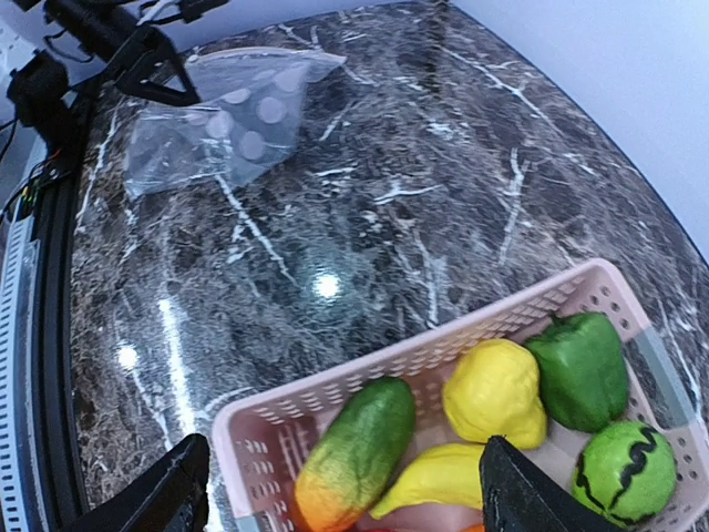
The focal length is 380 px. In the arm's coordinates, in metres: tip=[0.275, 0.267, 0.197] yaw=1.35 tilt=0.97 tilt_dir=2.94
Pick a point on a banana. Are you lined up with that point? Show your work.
Banana: pixel (444, 476)
Spot straight below the gripper: (351, 463)
Gap right in the image ≈ 0.055 m
Gap up in the image ≈ -0.010 m
Image right, in the arm's axes = (cos(yaw), sin(yaw)) = (cos(1.35), sin(1.35)) = (0.219, 0.976)
Image up, in the arm's axes = (-sin(yaw), cos(yaw)) = (-0.976, 0.219)
Move = gap right × image right + gap up × image up = 0.055 × (0.219, 0.976) + (-0.010) × (-0.976, 0.219) = (0.022, 0.051) m
Target = tip + move = (0.275, 0.267) + (0.022, 0.051) = (0.297, 0.318) m
Length of the move = √(0.022² + 0.051²) = 0.056 m
Lined up (within 0.02 m)? 0.056 ≥ 0.02, so no
